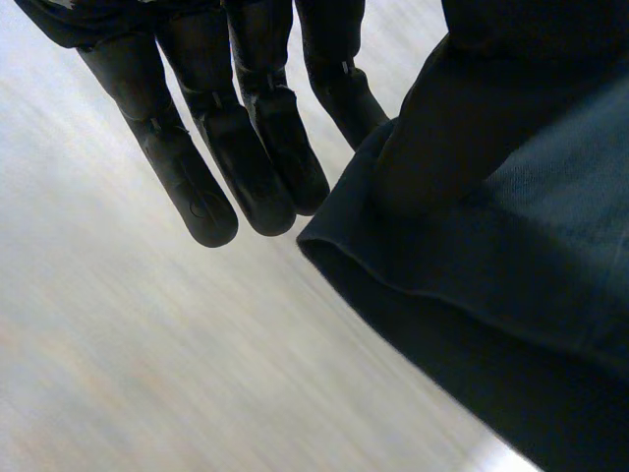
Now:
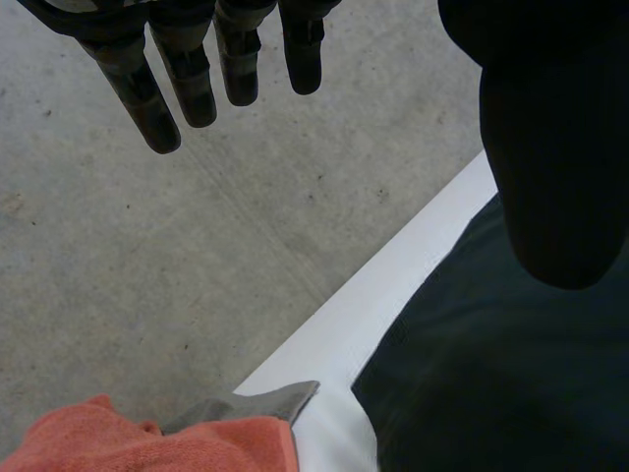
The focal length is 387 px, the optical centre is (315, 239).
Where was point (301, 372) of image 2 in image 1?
out of view
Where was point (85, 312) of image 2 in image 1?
out of view
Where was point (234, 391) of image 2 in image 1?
out of view
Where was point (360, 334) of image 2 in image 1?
out of view
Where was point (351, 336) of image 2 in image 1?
out of view
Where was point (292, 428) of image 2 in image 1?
out of view
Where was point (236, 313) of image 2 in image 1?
out of view
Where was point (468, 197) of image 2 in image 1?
out of view
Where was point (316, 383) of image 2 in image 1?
out of view
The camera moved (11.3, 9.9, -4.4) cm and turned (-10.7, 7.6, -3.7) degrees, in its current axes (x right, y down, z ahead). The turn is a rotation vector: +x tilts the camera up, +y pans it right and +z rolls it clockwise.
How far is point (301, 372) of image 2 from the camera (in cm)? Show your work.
In image 1: out of view, so can't triangulate
Depth ≈ 46.7 cm
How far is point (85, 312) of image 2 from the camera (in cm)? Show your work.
In image 1: out of view, so can't triangulate
Depth ≈ 54.5 cm
